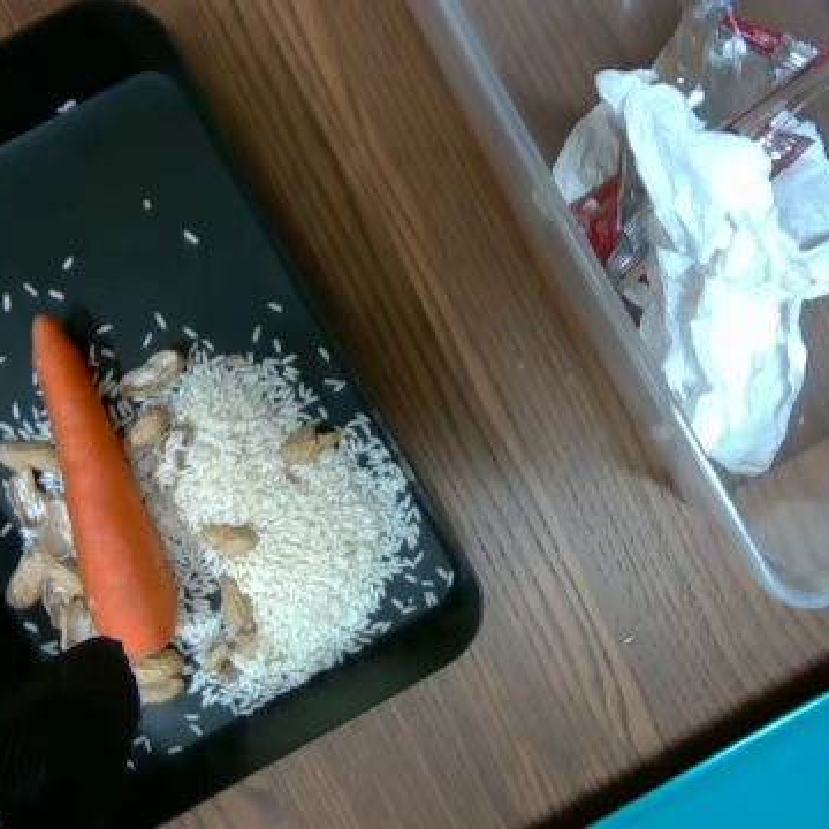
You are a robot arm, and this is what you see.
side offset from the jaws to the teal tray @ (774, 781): Right 0.13 meters
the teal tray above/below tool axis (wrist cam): Down 0.22 meters
